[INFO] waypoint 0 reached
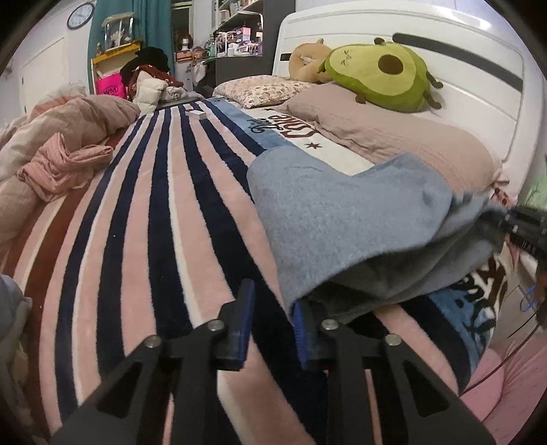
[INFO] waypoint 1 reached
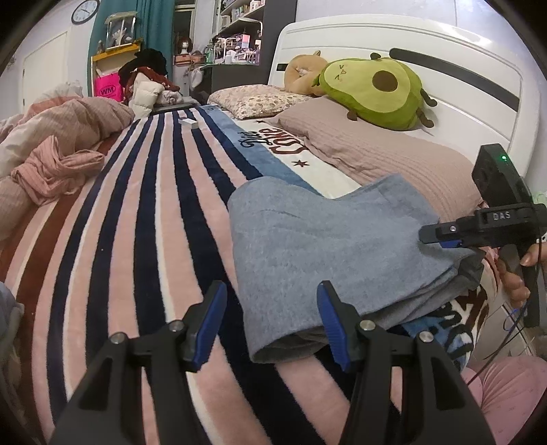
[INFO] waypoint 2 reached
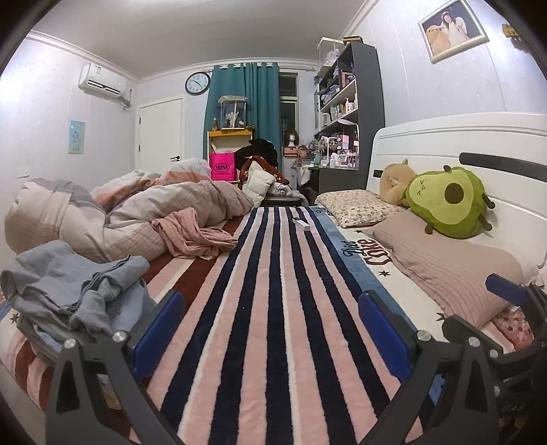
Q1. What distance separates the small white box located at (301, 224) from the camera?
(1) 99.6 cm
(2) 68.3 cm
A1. (1)

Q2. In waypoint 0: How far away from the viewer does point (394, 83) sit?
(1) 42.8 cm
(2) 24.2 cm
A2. (1)

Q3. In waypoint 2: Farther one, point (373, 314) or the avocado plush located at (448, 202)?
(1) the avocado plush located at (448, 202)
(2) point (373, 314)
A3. (1)

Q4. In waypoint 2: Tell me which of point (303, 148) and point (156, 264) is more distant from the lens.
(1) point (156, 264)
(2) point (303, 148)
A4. (2)

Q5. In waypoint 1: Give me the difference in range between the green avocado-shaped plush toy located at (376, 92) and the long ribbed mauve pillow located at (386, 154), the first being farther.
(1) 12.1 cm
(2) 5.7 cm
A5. (1)

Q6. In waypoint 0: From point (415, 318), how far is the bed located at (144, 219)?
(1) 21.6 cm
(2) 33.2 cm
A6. (2)

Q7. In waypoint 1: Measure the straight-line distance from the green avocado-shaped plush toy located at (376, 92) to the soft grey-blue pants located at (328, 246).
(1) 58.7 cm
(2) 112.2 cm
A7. (1)

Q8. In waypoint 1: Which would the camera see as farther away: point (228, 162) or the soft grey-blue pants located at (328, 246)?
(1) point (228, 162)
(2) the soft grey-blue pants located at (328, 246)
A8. (1)

